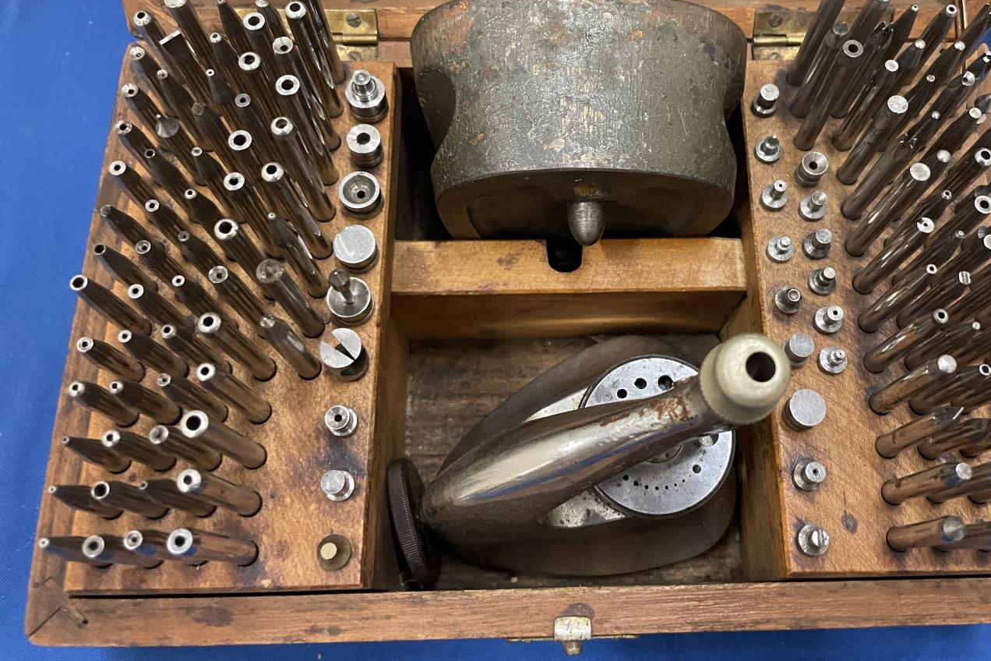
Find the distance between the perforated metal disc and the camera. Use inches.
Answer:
10.9 in.
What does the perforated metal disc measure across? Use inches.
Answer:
1.4 in.
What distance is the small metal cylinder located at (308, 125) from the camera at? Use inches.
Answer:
10.3 in.
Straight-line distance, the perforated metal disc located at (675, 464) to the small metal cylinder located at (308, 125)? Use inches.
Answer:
4.3 in.
